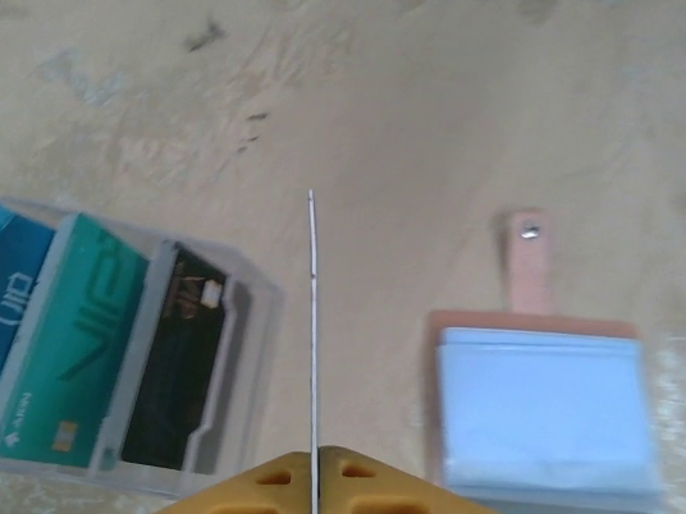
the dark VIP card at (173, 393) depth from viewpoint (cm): 20
